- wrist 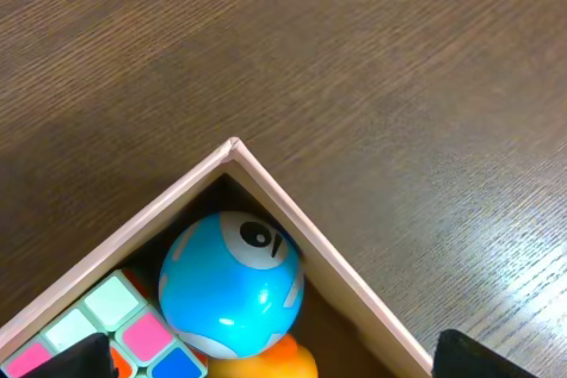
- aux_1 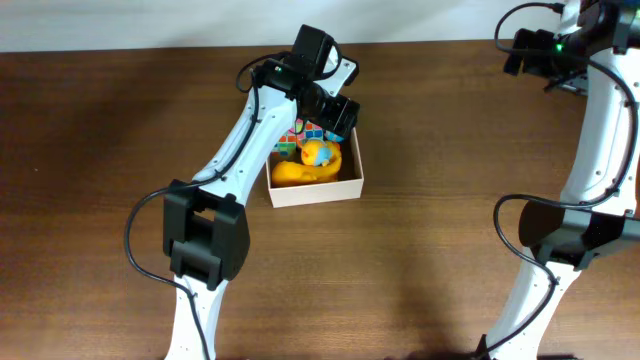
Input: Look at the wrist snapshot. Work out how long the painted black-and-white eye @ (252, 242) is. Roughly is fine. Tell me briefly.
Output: I make the painted black-and-white eye @ (252, 242) about 0.03 m.
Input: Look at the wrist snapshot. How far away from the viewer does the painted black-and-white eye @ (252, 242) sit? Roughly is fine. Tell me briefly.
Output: About 0.15 m from the camera.
